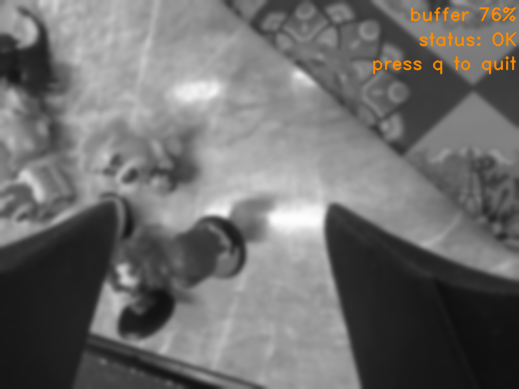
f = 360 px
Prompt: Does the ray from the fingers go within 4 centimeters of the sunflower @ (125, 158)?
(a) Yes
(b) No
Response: b

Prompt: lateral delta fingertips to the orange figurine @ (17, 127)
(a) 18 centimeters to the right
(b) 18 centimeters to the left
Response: b

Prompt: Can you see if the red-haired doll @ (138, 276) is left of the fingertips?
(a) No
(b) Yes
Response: b

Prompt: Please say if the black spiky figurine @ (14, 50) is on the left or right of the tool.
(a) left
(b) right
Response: a

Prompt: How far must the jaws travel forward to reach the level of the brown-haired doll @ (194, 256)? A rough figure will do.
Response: 1 centimeter

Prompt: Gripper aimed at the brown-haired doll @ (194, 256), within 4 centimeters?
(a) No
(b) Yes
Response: a

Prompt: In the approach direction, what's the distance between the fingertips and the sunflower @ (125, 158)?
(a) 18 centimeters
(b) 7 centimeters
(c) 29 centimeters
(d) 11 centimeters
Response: b

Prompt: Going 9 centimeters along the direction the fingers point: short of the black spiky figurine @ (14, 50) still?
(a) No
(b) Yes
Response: b

